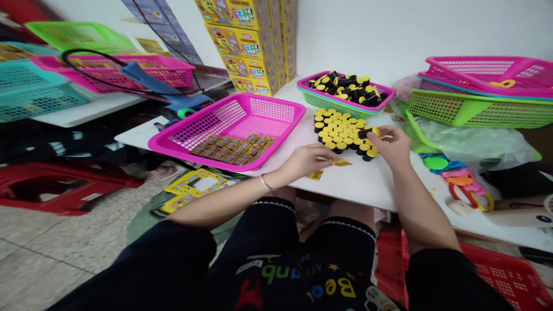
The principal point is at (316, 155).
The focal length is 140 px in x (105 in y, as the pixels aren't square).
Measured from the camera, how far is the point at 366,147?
0.410 metres

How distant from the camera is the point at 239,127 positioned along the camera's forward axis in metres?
0.470

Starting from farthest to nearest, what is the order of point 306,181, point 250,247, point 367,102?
point 367,102 → point 250,247 → point 306,181

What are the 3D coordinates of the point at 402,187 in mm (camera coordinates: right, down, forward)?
(185, 91, 301)

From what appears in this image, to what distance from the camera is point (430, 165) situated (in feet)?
1.414

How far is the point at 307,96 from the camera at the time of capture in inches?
21.76

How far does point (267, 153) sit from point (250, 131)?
0.730ft

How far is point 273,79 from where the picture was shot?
0.583m

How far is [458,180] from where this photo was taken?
0.394 metres

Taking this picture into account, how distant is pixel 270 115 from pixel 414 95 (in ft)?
1.593

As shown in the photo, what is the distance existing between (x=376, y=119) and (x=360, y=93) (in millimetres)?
186

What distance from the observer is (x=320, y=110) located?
1.710ft

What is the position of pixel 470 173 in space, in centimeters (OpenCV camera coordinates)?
(45.0, 6.8, 40.7)

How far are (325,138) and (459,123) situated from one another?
1.103 feet

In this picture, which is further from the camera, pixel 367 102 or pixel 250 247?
pixel 367 102

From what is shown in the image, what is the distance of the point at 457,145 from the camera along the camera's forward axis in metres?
0.368

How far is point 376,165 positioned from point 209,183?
893mm

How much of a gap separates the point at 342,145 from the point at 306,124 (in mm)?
212

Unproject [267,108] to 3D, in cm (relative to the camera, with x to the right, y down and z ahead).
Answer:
(-17.3, -22.1, 49.7)

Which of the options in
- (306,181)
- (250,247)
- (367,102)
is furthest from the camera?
(367,102)

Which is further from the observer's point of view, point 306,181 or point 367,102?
point 367,102

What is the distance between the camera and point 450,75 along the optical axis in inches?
12.95

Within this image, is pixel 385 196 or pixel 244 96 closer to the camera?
pixel 385 196
